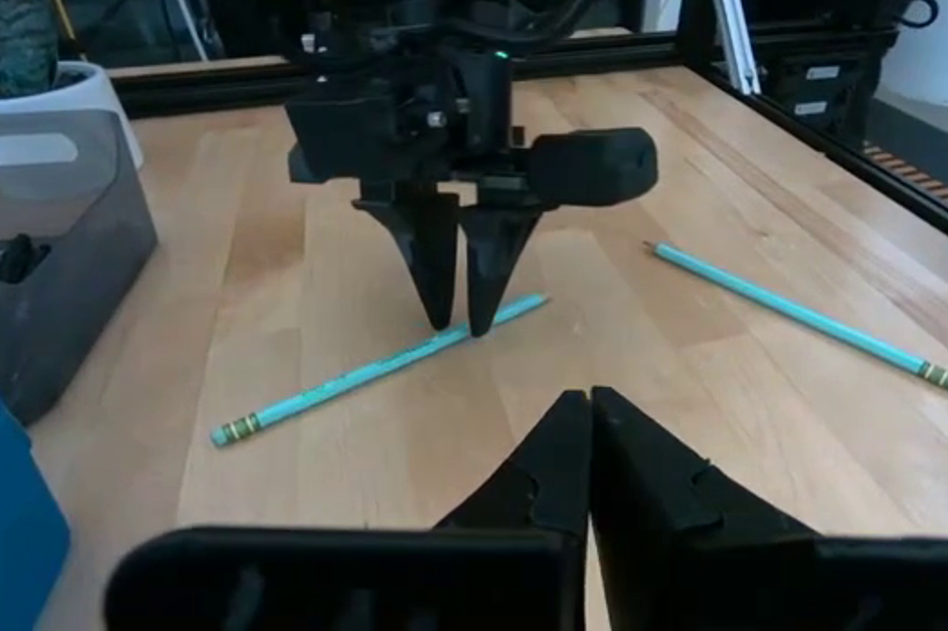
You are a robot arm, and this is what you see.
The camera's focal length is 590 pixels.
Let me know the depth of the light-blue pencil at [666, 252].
approximately 36.9 centimeters
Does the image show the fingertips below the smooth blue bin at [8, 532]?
no
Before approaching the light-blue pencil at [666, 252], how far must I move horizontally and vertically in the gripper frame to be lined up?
right 7.5 centimeters and down 3.5 centimeters
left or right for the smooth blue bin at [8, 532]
left
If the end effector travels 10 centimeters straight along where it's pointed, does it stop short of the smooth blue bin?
no
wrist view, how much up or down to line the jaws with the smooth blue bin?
down 7.7 centimeters
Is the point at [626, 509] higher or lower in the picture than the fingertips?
lower
